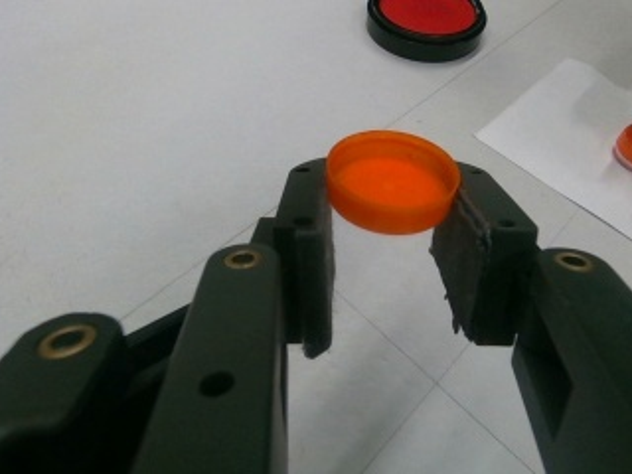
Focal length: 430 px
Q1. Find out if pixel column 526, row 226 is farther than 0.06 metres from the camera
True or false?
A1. True

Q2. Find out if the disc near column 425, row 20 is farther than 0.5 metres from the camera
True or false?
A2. False

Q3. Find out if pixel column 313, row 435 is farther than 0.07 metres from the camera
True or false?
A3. True

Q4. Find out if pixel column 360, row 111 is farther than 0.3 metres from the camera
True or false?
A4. False

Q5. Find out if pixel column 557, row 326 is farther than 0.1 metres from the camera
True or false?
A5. False

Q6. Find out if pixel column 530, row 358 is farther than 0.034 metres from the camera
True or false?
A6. True

